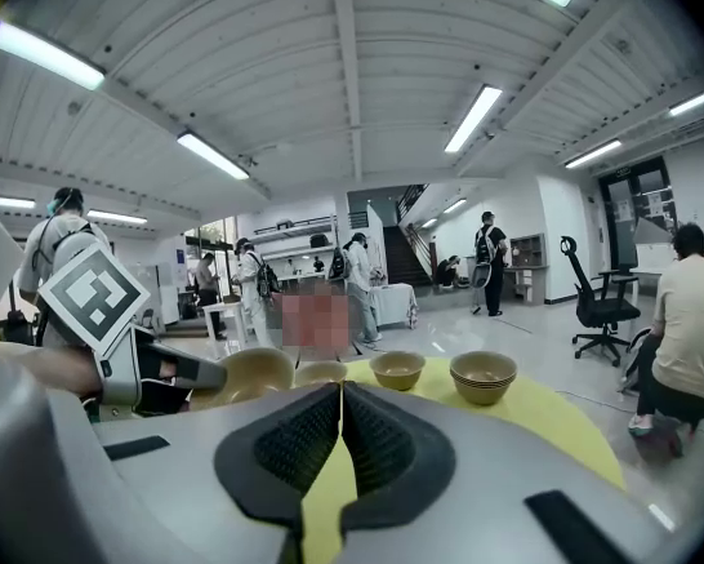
Please report the distance between the lens and the spot at pixel 433,347.
[A] 7.1 feet [B] 14.9 feet [C] 3.4 feet [D] 1.6 feet
Answer: [A]
Depth ordering question: the spot at pixel 486,181 in front of the spot at pixel 370,316 relative to the camera?
[A] No [B] Yes
Answer: [A]
Of the two, the spot at pixel 289,118 and the spot at pixel 283,155, which one is farther back?
[A] the spot at pixel 289,118 [B] the spot at pixel 283,155
Answer: [B]
Please verify whether the lens is less than 20 feet from the spot at pixel 259,172.
[A] Yes [B] No
Answer: [A]
Distance of the spot at pixel 458,381 from the lens?
[A] 1.0 feet [B] 1.6 feet
Answer: [A]
